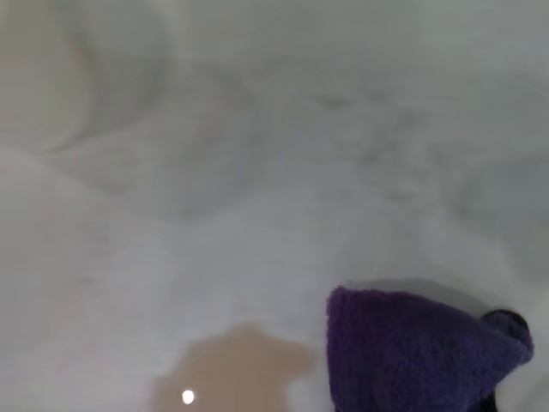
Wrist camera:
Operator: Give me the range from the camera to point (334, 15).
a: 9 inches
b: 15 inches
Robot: a: 9 inches
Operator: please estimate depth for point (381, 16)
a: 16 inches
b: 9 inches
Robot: b: 9 inches
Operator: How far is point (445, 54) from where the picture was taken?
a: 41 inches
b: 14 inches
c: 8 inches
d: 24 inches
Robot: c: 8 inches
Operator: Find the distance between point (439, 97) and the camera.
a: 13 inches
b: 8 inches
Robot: b: 8 inches
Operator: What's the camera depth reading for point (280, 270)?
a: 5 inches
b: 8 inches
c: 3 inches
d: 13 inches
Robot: b: 8 inches
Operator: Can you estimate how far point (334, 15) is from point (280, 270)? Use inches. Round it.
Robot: 4 inches.
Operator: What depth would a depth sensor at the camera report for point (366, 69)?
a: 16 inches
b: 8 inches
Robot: b: 8 inches
